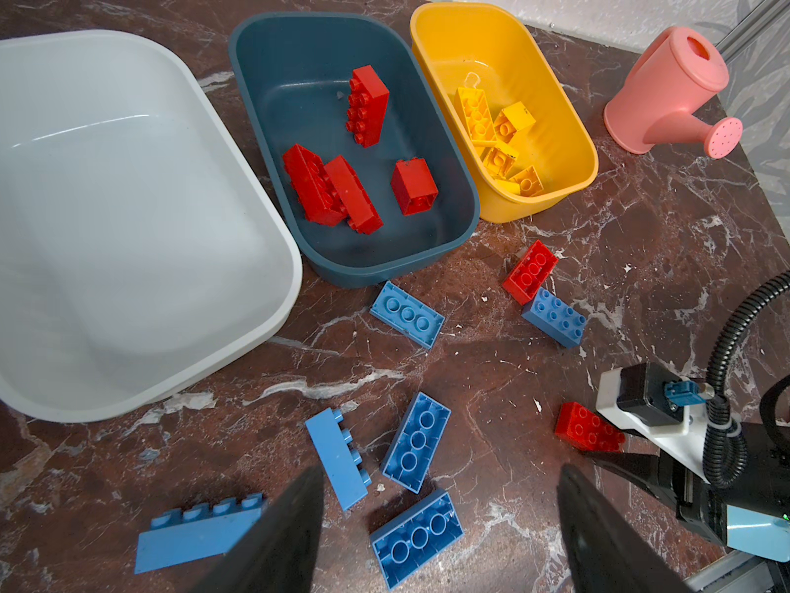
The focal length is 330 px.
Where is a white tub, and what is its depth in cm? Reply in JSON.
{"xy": [97, 205], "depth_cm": 26.0}
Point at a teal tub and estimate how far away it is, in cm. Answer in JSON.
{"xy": [297, 62], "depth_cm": 33.3}
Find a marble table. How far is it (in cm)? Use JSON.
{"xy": [635, 231], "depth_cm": 46.3}
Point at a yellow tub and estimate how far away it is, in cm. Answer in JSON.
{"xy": [559, 103], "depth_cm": 39.7}
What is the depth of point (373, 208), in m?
0.308
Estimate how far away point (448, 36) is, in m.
0.406
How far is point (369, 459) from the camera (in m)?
0.271
